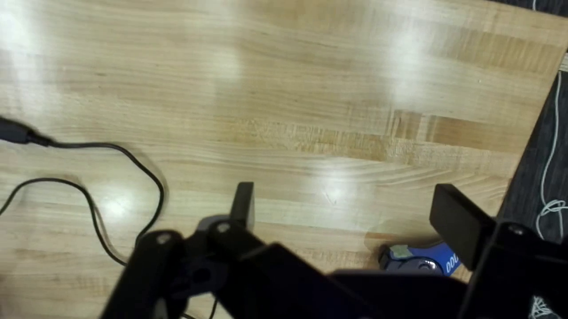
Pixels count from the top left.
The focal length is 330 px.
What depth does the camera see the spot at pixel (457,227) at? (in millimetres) 138 millimetres
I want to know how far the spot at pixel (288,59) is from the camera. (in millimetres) 280 millimetres
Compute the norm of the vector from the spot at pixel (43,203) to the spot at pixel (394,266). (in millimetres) 341 millimetres
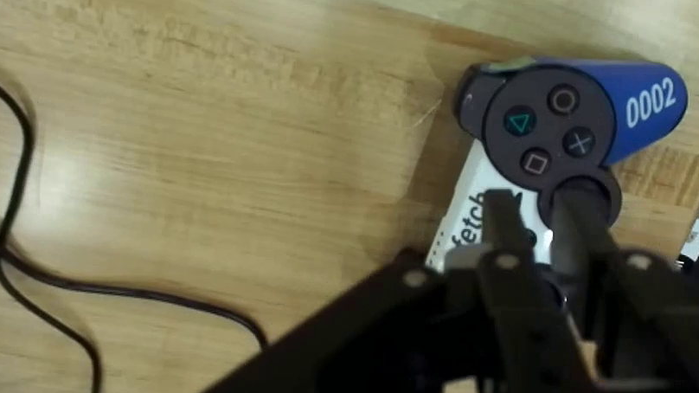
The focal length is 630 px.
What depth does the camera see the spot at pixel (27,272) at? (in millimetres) 294 millimetres
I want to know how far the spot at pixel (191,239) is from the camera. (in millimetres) 290 millimetres
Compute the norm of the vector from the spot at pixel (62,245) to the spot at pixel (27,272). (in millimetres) 19 millimetres
